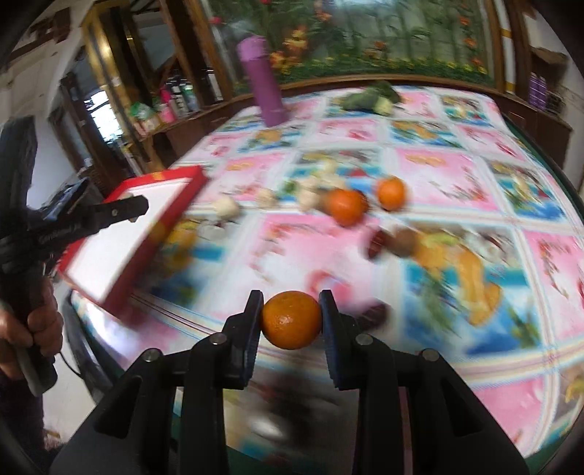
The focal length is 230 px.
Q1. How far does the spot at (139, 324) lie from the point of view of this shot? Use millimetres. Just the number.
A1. 181

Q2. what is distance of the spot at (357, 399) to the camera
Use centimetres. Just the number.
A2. 10.2

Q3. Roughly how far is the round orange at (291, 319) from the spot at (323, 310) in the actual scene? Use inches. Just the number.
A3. 0.7

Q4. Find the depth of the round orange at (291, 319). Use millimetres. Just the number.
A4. 95

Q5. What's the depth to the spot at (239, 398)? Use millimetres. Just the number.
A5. 118

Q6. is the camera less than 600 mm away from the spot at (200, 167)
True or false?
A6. true

